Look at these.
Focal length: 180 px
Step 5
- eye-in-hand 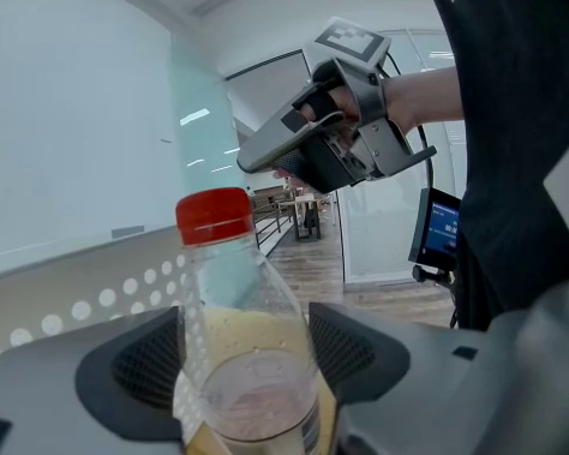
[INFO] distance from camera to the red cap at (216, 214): 7.2 cm
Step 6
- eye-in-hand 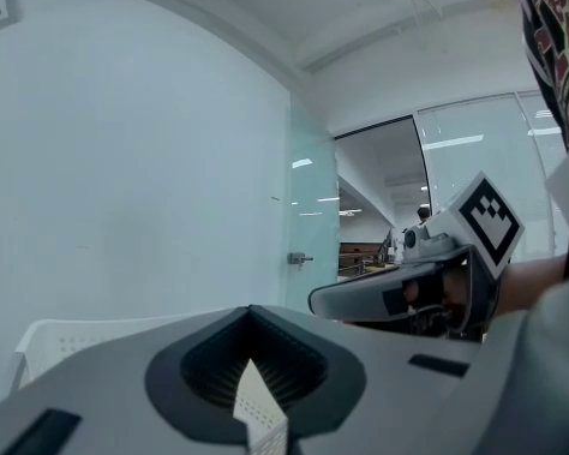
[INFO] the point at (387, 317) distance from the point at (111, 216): 83.2 cm
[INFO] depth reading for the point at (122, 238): 53.9 cm
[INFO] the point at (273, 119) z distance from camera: 127.2 cm
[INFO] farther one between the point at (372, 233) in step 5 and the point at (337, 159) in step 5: the point at (372, 233) in step 5
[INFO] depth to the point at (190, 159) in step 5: 109.8 cm
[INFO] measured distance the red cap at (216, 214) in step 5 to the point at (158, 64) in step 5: 155.0 cm
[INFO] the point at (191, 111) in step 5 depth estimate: 110.6 cm
